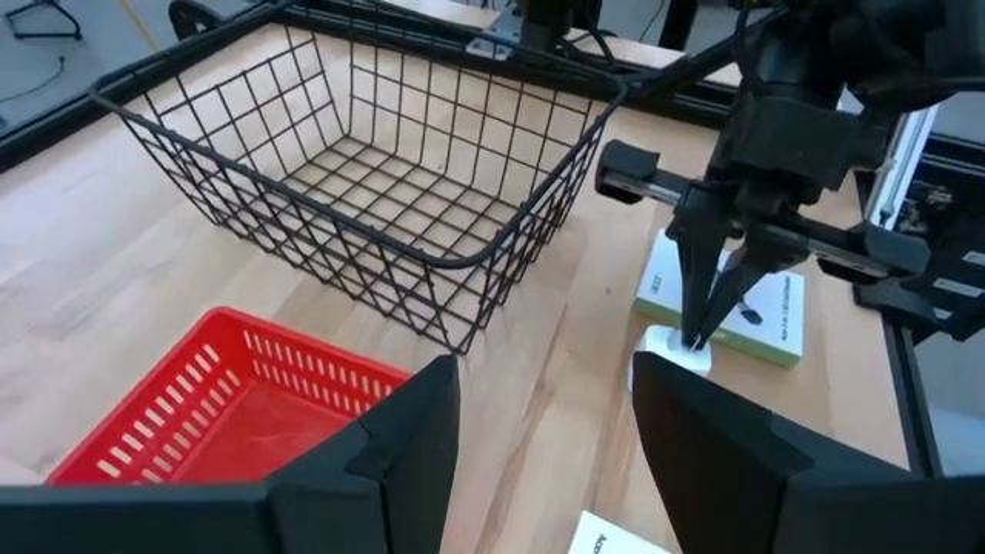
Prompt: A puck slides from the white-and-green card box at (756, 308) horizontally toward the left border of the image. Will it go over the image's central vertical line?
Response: yes

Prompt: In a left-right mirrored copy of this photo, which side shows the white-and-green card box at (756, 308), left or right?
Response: left

